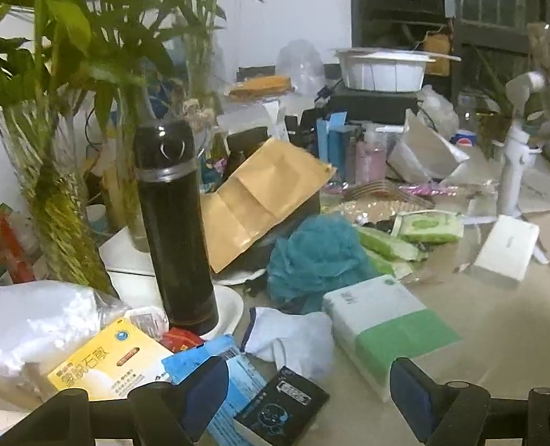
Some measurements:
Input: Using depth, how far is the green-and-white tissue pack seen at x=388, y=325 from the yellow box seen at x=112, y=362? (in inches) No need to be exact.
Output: Approximately 11 in
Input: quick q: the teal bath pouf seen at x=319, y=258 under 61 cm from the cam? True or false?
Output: True
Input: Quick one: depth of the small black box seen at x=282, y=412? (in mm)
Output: Approximately 289 mm
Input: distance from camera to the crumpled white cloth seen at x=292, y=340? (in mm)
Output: Approximately 362 mm
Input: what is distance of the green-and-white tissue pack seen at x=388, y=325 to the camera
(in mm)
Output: Approximately 361 mm
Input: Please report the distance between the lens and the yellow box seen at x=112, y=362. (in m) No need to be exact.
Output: Approximately 0.35 m
